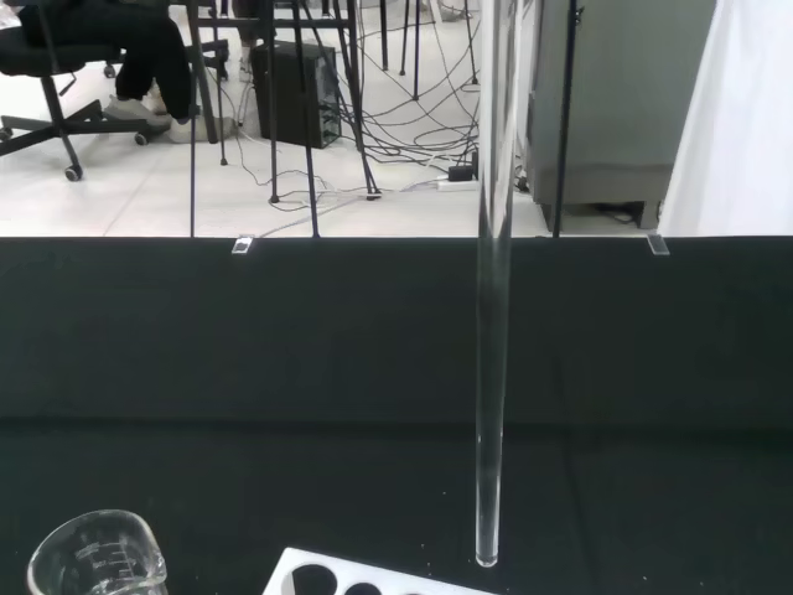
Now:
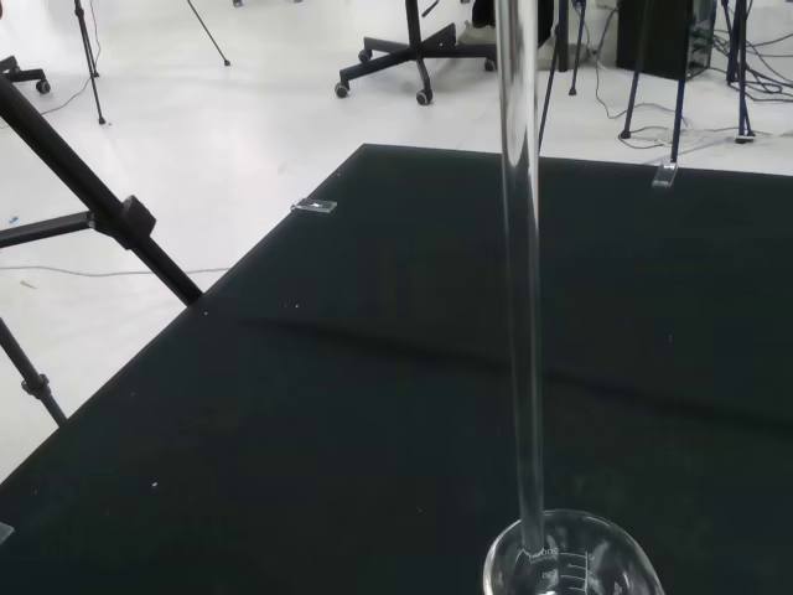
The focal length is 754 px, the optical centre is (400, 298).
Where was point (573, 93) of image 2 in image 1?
[224, 163]
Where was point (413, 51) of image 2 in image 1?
[56, 128]
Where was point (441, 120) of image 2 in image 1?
[94, 196]
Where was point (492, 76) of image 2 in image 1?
[144, 149]
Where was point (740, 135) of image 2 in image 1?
[369, 193]
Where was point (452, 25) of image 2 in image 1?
[97, 101]
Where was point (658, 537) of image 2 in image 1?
[209, 524]
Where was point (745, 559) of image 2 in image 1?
[269, 524]
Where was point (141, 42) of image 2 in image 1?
out of view
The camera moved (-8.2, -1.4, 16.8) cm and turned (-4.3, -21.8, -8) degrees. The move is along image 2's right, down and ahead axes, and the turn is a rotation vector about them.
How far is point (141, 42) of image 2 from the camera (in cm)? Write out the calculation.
Match in image 1: out of view, so can't triangulate
Depth ~ 380.3 cm
